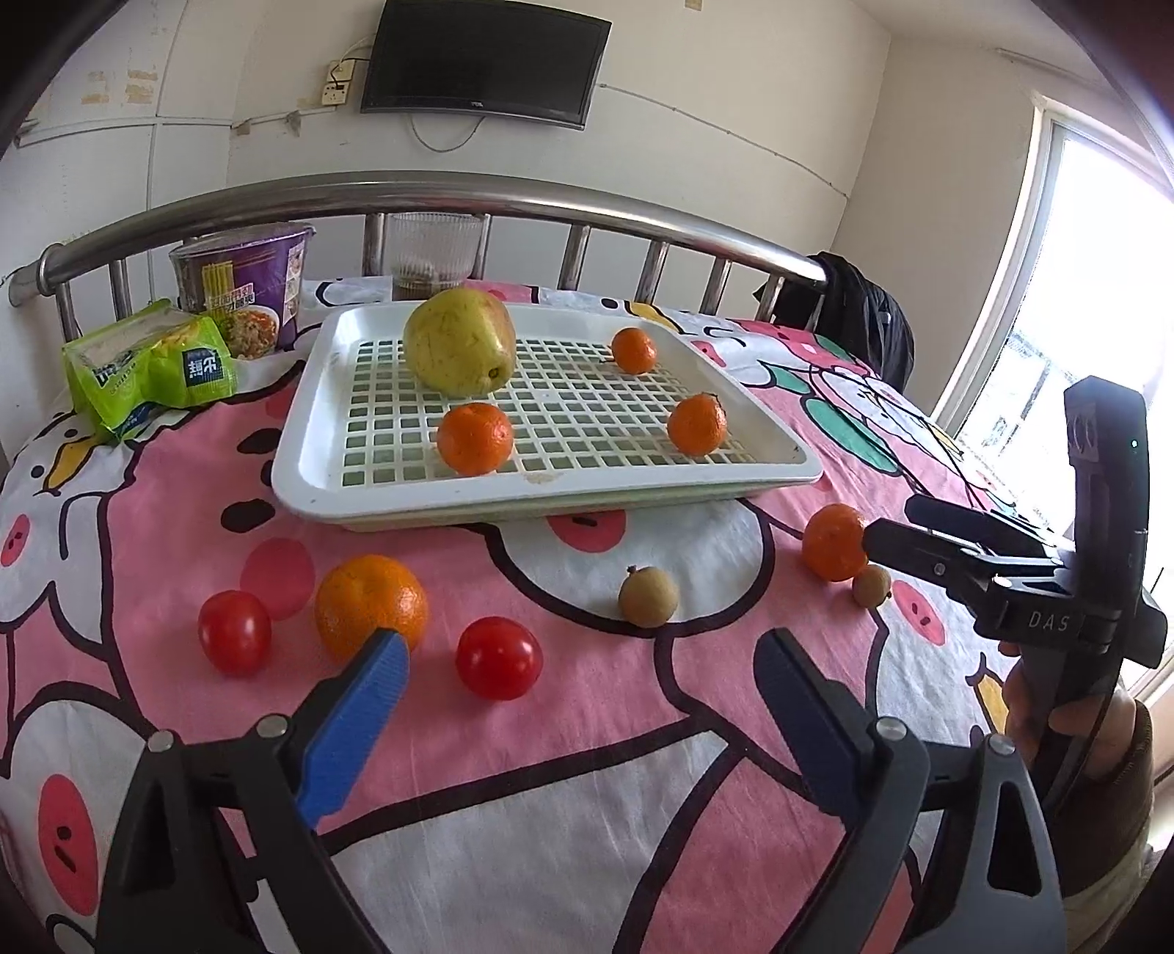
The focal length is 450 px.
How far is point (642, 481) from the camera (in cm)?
20.1
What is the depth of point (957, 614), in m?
0.24
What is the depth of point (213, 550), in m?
0.16
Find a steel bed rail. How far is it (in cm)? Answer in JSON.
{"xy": [440, 195], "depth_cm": 44.9}
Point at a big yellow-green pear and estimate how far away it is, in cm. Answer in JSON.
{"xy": [458, 351], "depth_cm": 23.9}
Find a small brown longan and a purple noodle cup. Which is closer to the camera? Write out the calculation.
Small brown longan: pixel (647, 597), depth ≈ 17.7 cm
Purple noodle cup: pixel (243, 287), depth ≈ 23.5 cm
Comparison: 17.7 < 23.5
Closer: small brown longan
